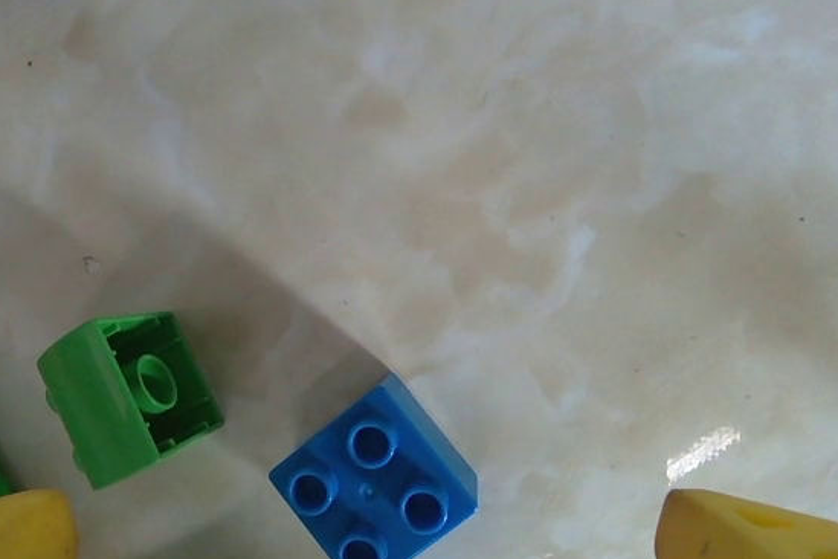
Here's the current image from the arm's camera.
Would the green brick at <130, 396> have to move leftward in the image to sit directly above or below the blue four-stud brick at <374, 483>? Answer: no
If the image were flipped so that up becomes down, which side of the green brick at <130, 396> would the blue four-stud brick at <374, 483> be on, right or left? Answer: right
